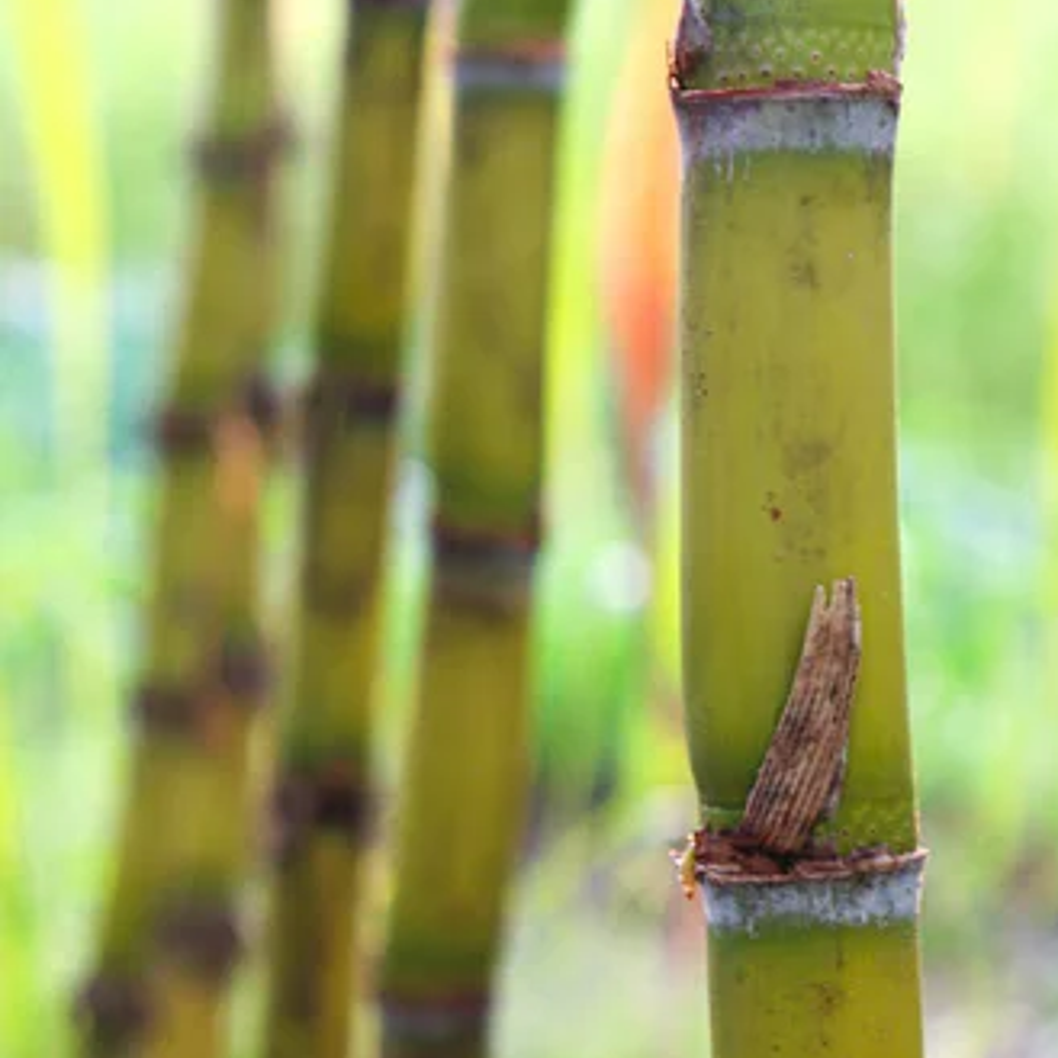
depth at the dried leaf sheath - 51 cm
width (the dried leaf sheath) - 1 cm
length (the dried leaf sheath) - 4 cm
